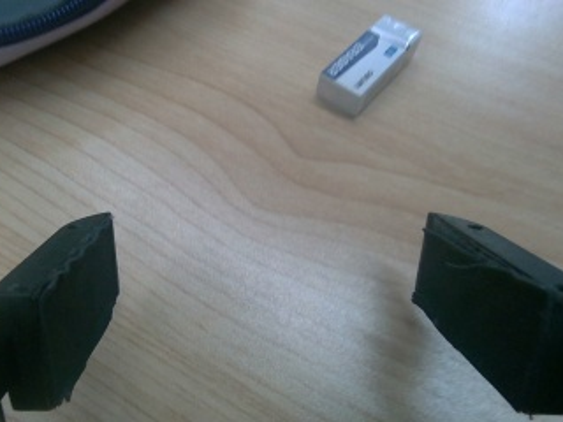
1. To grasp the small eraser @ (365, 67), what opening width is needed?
Approximately 1.8 centimeters.
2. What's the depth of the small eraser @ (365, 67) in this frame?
Its depth is about 13.3 centimeters.
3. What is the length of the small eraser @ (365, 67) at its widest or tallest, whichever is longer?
Around 4.4 centimeters, longest side.
